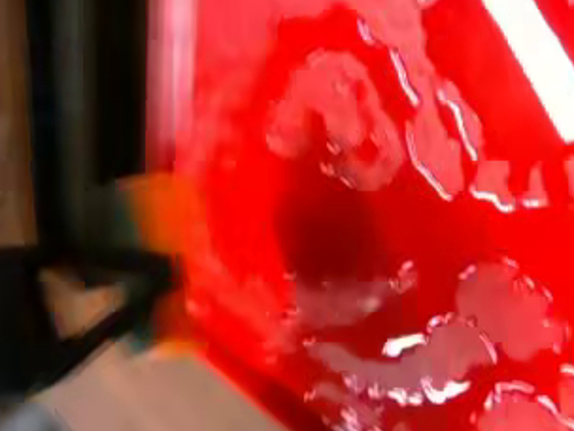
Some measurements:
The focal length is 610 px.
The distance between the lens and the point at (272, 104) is 339 millimeters.
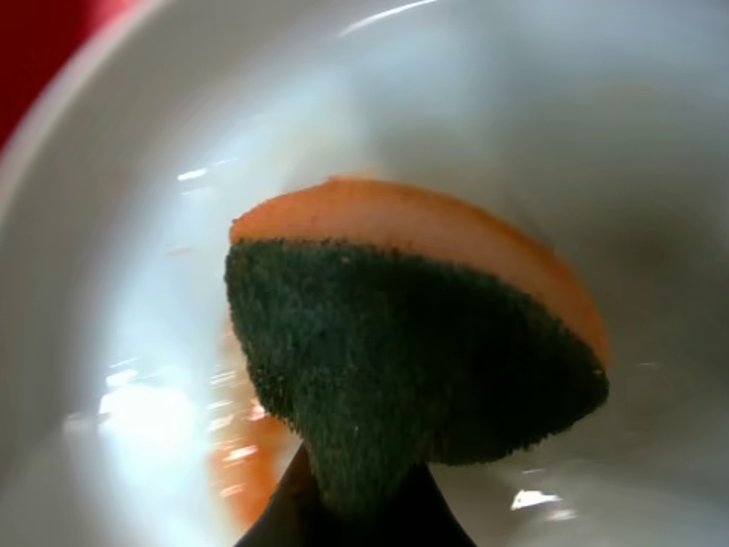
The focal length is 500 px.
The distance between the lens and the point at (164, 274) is 89 millimeters.
